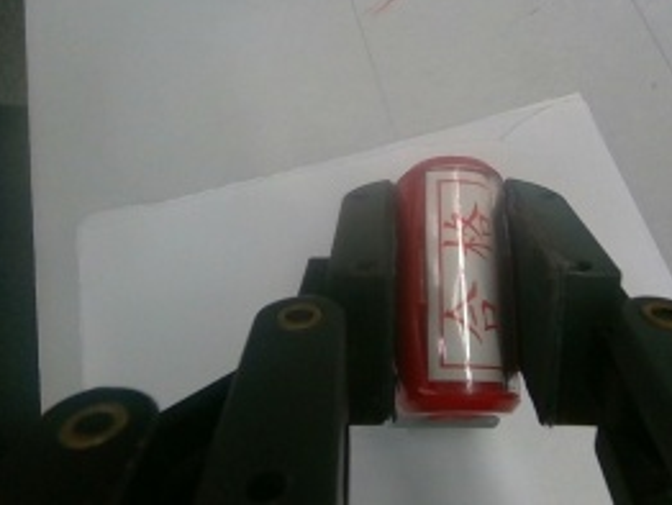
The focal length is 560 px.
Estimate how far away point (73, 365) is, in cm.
14.2
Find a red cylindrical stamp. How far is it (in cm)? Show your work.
Pixel: (455, 342)
Edges: (457, 157), (457, 416)
Apparent size = 416 - 157 = 259 px
True size: about 4.1 cm
Distance from the camera = focal length * true size / apparent size = 560 * 4.1 / 259 = 8.9 cm
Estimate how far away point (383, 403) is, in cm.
7.8
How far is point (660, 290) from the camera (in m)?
0.15
